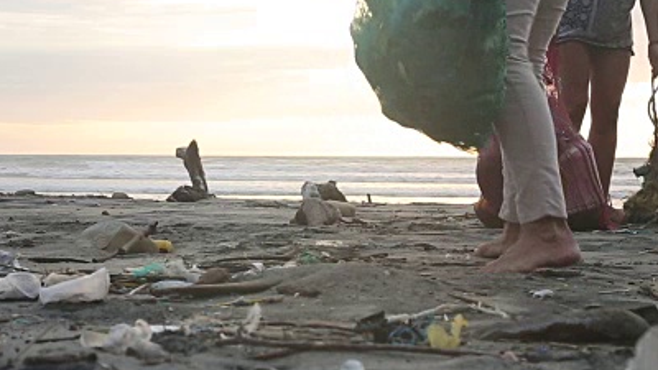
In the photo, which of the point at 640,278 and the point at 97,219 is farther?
the point at 97,219

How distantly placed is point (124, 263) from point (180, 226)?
2.33 m

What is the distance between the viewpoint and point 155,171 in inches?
1218

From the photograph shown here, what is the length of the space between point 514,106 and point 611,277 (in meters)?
0.76

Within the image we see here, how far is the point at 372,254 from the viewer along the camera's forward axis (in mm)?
4967

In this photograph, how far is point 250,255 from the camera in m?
4.82

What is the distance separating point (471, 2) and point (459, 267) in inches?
44.8

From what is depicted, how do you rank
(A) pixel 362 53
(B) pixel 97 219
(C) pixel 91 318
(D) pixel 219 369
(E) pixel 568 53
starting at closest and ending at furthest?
(D) pixel 219 369
(C) pixel 91 318
(A) pixel 362 53
(E) pixel 568 53
(B) pixel 97 219

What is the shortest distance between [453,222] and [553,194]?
12.5ft

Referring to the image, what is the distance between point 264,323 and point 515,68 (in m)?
1.53

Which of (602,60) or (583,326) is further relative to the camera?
(602,60)

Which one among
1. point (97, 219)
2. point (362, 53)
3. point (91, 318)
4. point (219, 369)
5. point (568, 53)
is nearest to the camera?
point (219, 369)

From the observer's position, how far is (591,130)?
685cm

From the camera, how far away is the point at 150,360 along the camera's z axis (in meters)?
2.39

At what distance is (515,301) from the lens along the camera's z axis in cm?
328

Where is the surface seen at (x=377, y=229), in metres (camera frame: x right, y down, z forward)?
(0.32, 0.29, 6.96)

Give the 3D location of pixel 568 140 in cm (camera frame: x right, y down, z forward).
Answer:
(135, -25, 599)

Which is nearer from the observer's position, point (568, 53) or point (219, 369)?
point (219, 369)

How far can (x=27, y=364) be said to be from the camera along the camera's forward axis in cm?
234

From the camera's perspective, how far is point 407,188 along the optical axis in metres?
22.6

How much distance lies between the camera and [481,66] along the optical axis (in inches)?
145

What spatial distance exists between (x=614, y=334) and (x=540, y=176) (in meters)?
1.28

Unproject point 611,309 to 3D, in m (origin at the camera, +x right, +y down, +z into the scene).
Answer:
(0.72, 0.32, 2.72)
